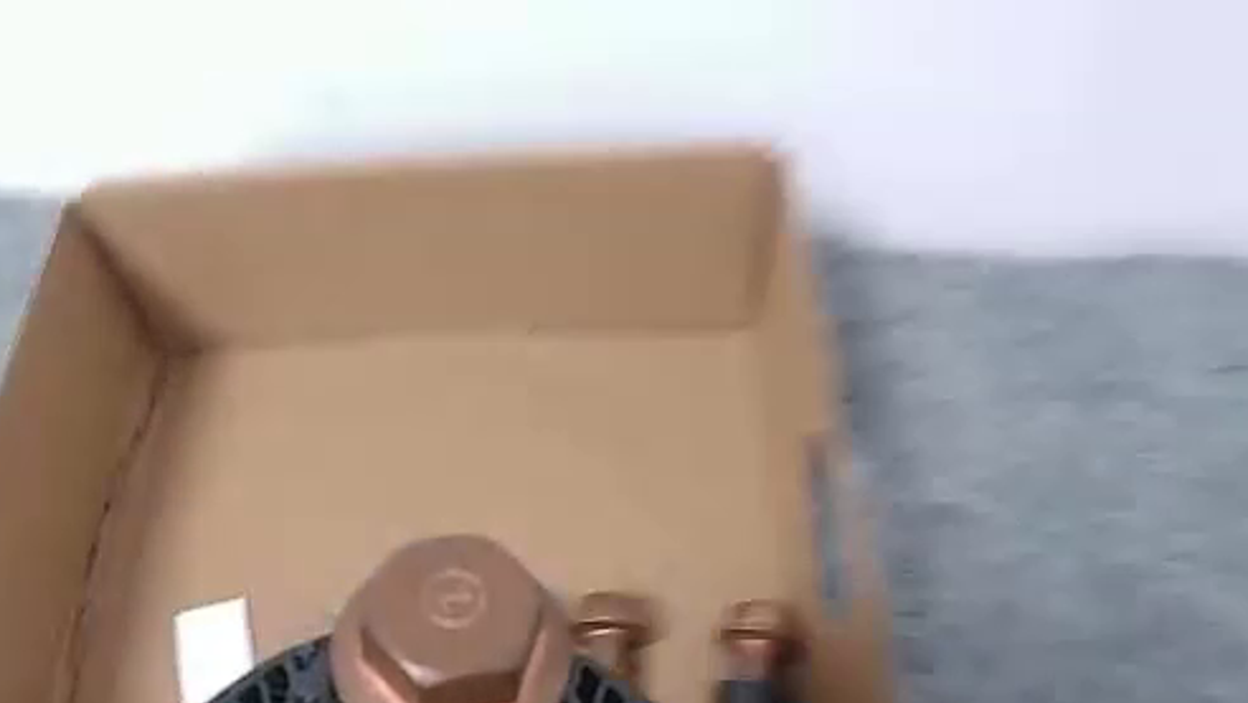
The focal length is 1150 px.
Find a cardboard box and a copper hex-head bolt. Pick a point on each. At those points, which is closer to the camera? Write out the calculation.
Cardboard box: at (275, 376), depth ≈ 35.8 cm
Copper hex-head bolt: at (615, 623), depth ≈ 29.5 cm
Depths: 29.5 < 35.8
Closer to the camera: copper hex-head bolt
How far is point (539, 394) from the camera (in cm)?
34.4
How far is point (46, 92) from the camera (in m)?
0.374
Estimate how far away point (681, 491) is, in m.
0.320
